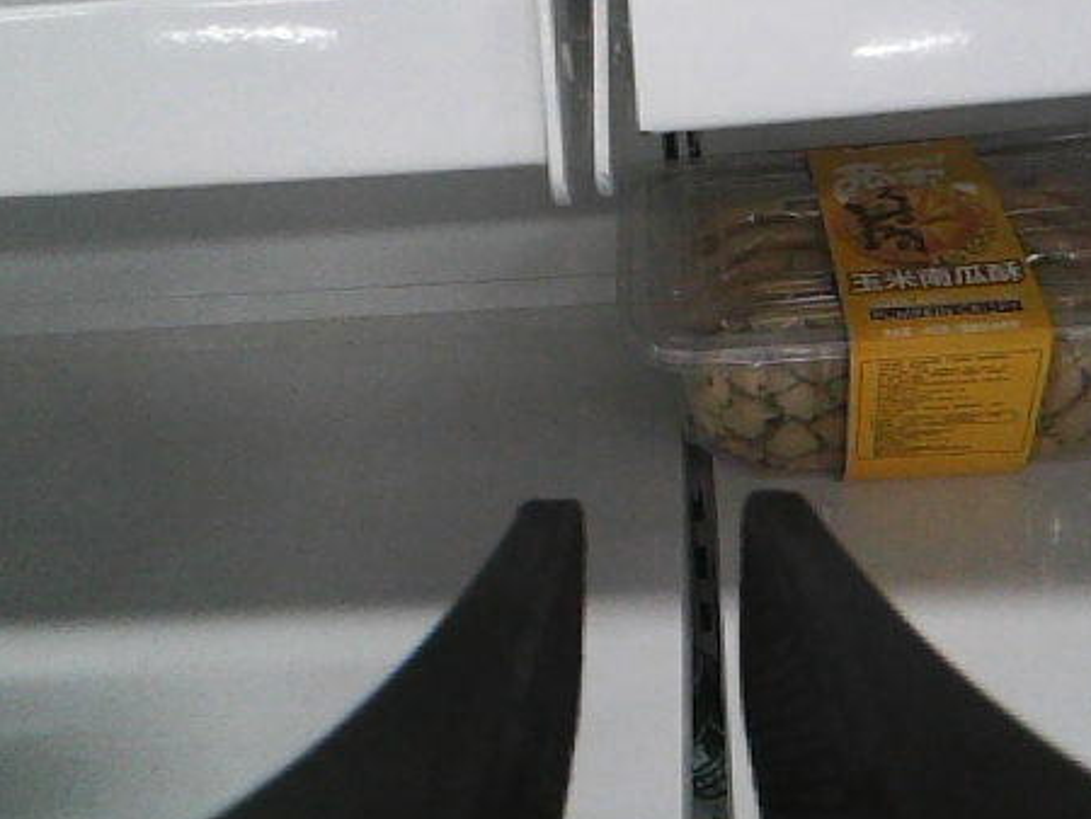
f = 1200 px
(1) I'm curious how wide the yellow label is. Tell me briefly.
Solution: The real-world width of the yellow label is close to 7.4 centimeters.
